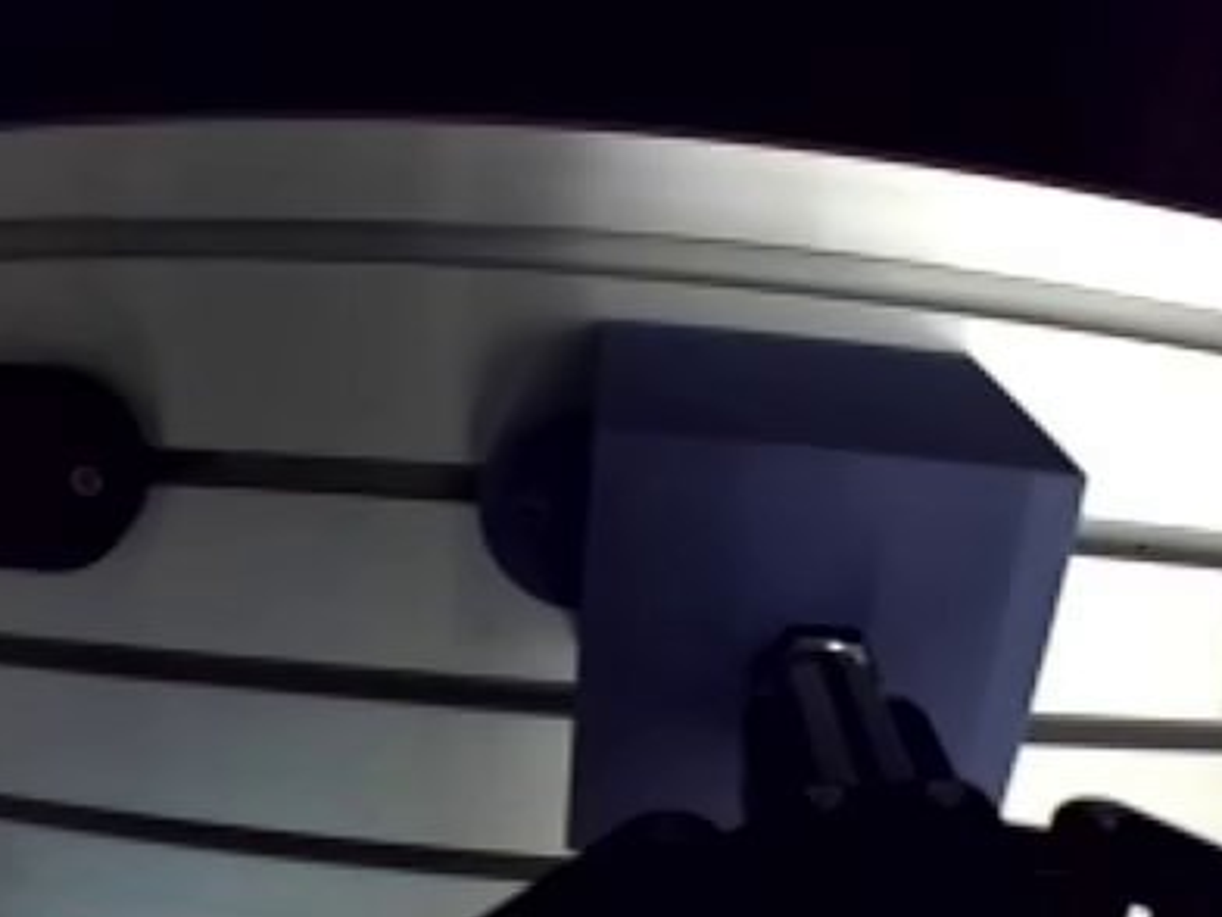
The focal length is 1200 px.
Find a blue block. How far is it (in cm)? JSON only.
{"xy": [830, 488], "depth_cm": 17.0}
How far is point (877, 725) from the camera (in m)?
0.156
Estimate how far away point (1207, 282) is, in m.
0.222
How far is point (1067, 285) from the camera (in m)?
0.226
